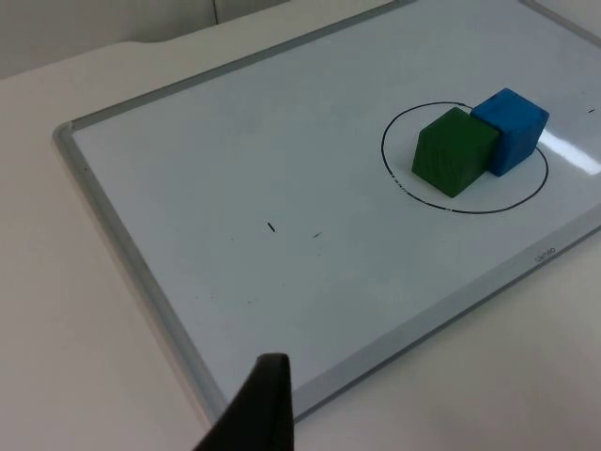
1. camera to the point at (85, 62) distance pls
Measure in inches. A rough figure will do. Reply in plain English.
About 26 inches.
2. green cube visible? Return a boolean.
true
